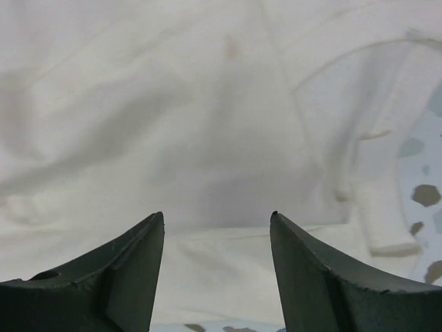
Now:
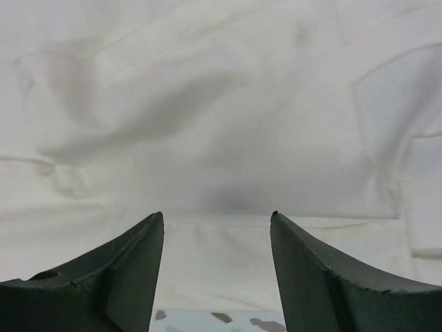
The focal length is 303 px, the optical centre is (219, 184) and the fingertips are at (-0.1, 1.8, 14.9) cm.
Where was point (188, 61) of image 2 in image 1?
[124, 84]
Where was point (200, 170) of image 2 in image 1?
[152, 188]
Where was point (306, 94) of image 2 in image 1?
[246, 106]
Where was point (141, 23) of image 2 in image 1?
[72, 50]
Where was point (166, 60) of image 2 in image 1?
[101, 84]
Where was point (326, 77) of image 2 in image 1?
[264, 88]
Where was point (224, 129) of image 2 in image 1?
[170, 146]
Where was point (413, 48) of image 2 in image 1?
[349, 50]
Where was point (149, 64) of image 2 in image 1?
[85, 90]
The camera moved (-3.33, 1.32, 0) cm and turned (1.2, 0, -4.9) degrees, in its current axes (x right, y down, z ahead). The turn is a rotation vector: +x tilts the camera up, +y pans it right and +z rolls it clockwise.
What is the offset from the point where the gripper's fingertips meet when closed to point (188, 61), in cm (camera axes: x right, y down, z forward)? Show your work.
In image 1: (124, 84)
Lens distortion: small
Corrected for the turn = (124, 84) rotated by (-1.2, 0, 4.9) degrees = (133, 83)
Shift in x = 133 − 188 = -55 px
Pixels from centre = 133 − 219 = -86 px
Depth = (focal length × move right − pixels from centre × move ahead) ÷ shift = (303 × (-3.33) − (-86) × 0) ÷ (-55) = (-1008.99 − 0) ÷ (-55) = -1008.99 ÷ (-55) = 18.3 cm
Right of the camera = (x − centre x) × depth ÷ focal length = (188 − 219) × 18.3 ÷ 303 = -1.9 cm
Down from the camera = (y − centre y) × depth ÷ focal length = (61 − 184) × 18.3 ÷ 303 = -7.4 cm
From the fingertips = (right, down, depth) − fingertips = (-1.9, -7.4, 18.3) − (-0.1, 1.8, 14.9) = (-1.8, -9.2, 3.4) cm
Between the fingers? no
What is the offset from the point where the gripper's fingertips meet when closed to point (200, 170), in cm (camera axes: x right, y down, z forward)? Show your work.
In image 1: (152, 188)
Lens distortion: small
Corrected for the turn = (152, 188) rotated by (-1.2, 0, 4.9) degrees = (152, 189)
Shift in x = 152 − 200 = -48 px
Pixels from centre = 152 − 219 = -67 px
Depth = (focal length × move right − pixels from centre × move ahead) ÷ shift = (303 × (-3.33) − (-67) × 0) ÷ (-48) = (-1008.99 − 0) ÷ (-48) = -1008.99 ÷ (-48) = 21.0 cm
Right of the camera = (x − centre x) × depth ÷ focal length = (200 − 219) × 21.0 ÷ 303 = -1.3 cm
Down from the camera = (y − centre y) × depth ÷ focal length = (170 − 184) × 21.0 ÷ 303 = -1.0 cm
From the fingertips = (right, down, depth) − fingertips = (-1.3, -1.0, 21.0) − (-0.1, 1.8, 14.9) = (-1.2, -2.8, 6.1) cm
Between the fingers? no
